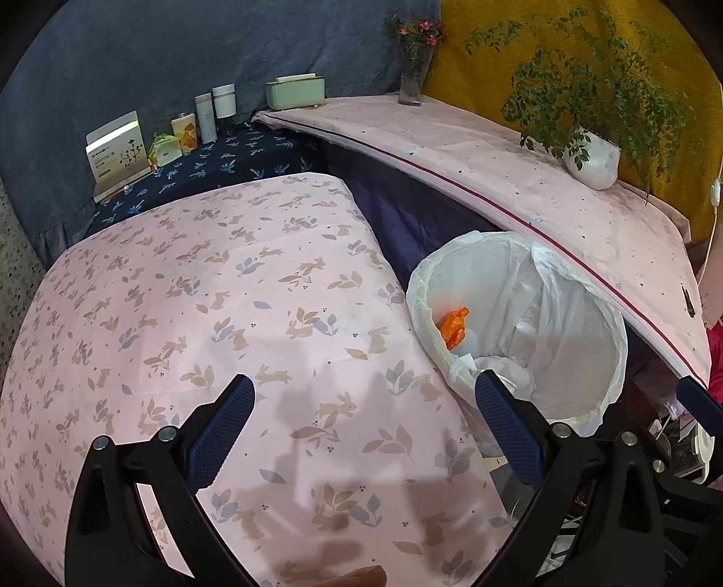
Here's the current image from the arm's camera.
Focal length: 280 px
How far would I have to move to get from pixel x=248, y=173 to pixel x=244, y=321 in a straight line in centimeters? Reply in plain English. About 58.0 centimeters, straight-line.
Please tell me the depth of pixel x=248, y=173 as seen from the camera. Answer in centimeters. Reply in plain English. 65.8 centimeters, roughly.
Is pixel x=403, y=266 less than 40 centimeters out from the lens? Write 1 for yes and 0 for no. 0
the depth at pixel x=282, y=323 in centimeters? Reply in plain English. Somewhere near 24.2 centimeters.
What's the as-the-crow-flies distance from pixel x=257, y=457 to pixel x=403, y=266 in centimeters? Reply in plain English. It comes to 71.8 centimeters.
